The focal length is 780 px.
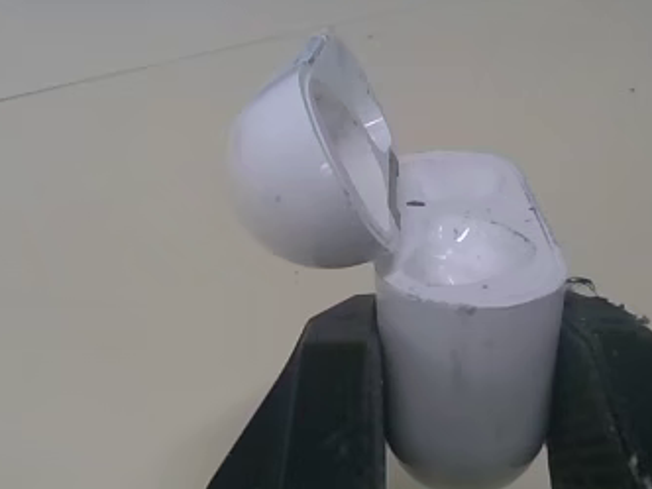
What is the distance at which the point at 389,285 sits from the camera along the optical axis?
7.7 centimetres

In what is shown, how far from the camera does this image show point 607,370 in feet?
0.231

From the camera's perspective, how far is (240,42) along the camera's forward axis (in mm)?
350

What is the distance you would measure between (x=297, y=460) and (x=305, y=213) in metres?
0.025

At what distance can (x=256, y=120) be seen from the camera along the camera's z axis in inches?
3.11

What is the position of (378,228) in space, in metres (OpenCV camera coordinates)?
(0.005, -0.001, 0.079)

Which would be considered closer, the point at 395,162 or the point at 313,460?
the point at 313,460

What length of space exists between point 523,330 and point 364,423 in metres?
0.019

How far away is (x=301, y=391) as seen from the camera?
7.0cm

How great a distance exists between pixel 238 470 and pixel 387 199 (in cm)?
3.3

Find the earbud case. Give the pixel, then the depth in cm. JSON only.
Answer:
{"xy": [462, 275], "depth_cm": 7.6}

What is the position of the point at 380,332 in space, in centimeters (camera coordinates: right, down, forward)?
(0.6, 0.9, 8.1)

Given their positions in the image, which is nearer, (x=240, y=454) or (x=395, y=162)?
(x=240, y=454)

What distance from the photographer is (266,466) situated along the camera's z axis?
66mm

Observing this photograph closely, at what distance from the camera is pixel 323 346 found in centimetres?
7.6

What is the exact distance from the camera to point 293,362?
0.247ft

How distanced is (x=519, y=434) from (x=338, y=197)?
32 millimetres
